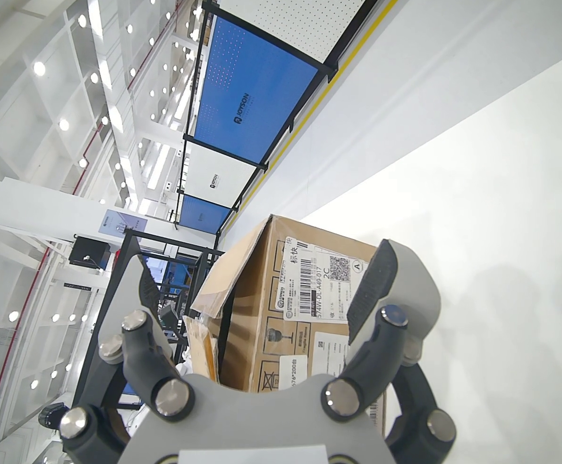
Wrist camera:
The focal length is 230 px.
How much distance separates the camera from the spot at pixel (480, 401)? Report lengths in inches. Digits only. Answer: 6.8
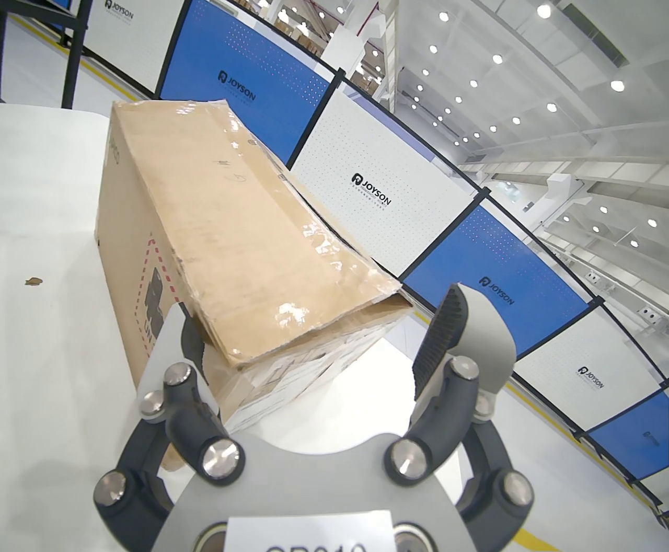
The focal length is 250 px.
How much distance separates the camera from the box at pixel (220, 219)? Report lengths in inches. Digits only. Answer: 7.9
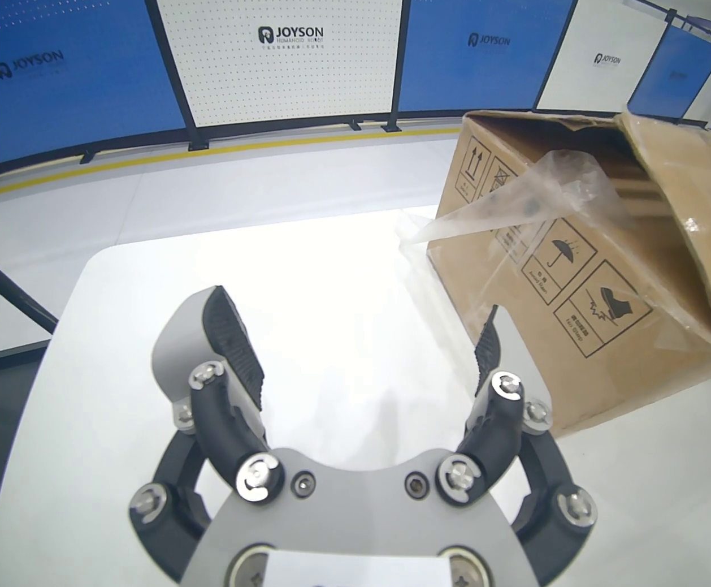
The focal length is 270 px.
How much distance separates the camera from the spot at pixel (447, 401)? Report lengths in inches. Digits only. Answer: 9.2
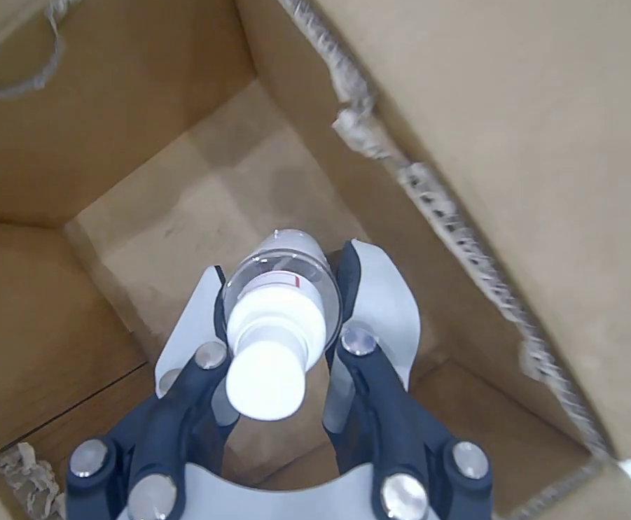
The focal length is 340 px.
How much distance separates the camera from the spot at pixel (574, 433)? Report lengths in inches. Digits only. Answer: 5.7
